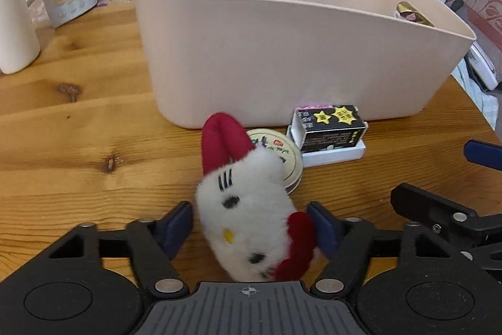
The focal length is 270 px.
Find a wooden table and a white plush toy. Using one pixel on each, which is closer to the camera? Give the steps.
Wooden table: pixel (68, 128), depth ~ 19.7 cm
White plush toy: pixel (247, 213), depth ~ 11.5 cm
Depths: 11.5 < 19.7
Answer: white plush toy
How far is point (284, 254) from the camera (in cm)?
11.1
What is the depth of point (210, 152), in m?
0.161
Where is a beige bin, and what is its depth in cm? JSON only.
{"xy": [287, 59], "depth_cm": 15.1}
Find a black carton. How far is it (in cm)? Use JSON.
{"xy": [327, 127], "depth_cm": 18.0}
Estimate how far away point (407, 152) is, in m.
0.226
